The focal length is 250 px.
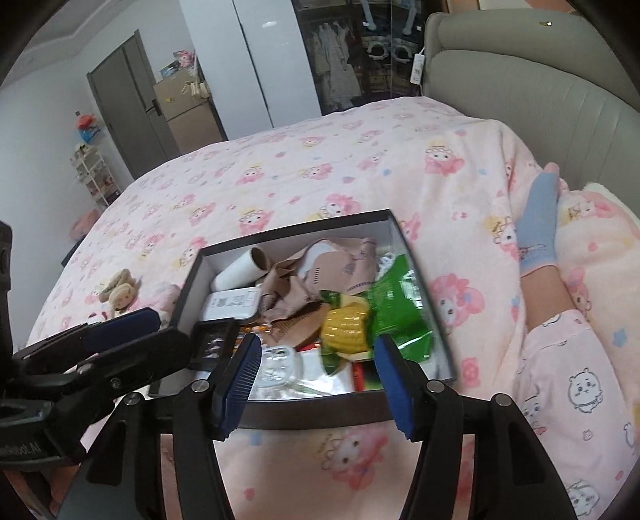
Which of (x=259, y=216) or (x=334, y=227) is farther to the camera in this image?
(x=259, y=216)

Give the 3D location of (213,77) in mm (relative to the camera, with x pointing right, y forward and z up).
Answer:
(-764, 1271, 1457)

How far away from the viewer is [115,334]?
0.376 feet

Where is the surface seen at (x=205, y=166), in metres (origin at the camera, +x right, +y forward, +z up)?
(-0.459, 0.876, 0.445)

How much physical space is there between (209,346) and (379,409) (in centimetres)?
23.1

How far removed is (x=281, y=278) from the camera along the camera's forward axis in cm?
31.2

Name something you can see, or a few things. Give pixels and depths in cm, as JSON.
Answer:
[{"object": "white roll", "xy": [240, 272], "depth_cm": 34.3}, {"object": "beige cloth", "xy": [320, 272], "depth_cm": 30.8}, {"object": "green packet", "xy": [396, 304], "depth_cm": 22.0}]

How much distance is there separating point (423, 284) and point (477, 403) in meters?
0.177

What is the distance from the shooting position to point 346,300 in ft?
0.871

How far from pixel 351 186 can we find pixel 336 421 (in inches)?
16.87

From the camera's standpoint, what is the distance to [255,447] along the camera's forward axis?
0.234 metres

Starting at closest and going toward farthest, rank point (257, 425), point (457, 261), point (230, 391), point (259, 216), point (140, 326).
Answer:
point (230, 391)
point (140, 326)
point (257, 425)
point (457, 261)
point (259, 216)

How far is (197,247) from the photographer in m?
0.500

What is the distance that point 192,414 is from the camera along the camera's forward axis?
0.200 ft

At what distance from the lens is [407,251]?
0.877 feet

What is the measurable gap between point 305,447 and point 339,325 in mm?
149

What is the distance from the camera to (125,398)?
2.37 inches

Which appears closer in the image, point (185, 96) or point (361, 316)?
point (361, 316)
